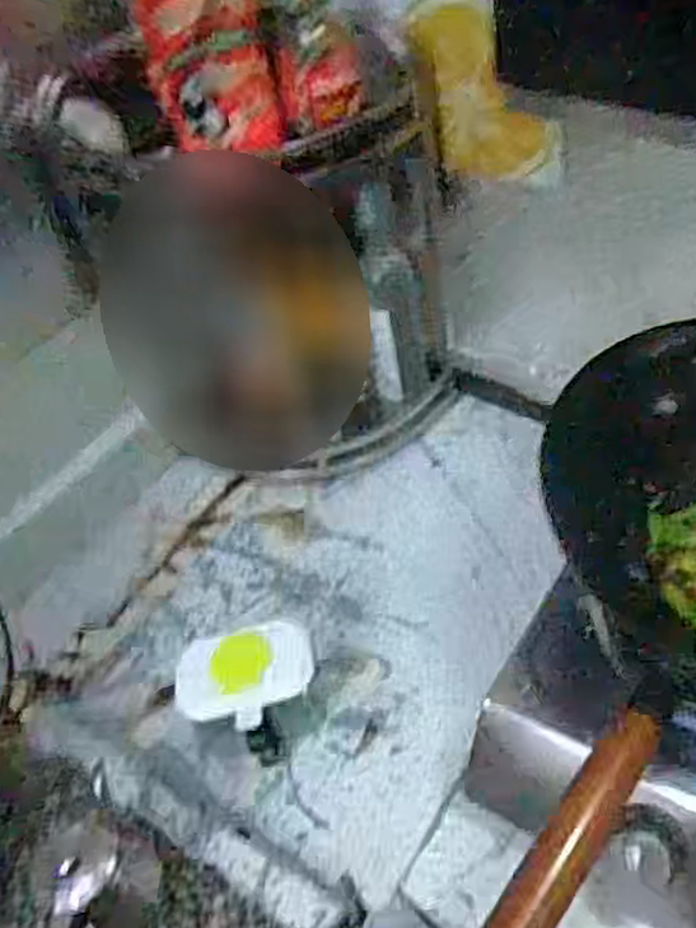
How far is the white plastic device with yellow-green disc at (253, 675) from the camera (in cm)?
72.9
